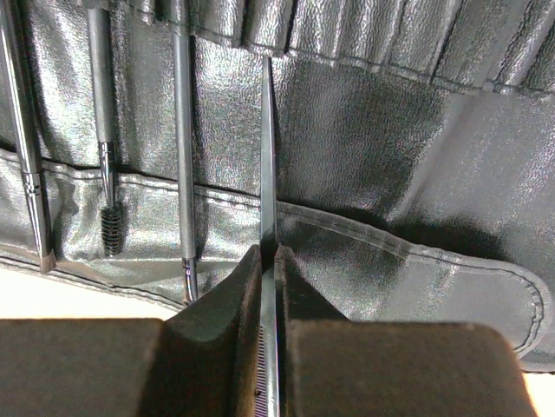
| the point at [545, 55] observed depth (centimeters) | 9.9 |
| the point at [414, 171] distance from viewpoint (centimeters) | 13.3 |
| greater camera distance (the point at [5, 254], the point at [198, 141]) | point at [5, 254] |
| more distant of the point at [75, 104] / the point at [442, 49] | point at [75, 104] |
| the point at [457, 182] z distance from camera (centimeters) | 13.4 |
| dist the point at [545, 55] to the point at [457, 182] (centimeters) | 4.8 |
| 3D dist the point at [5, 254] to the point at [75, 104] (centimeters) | 10.7 |
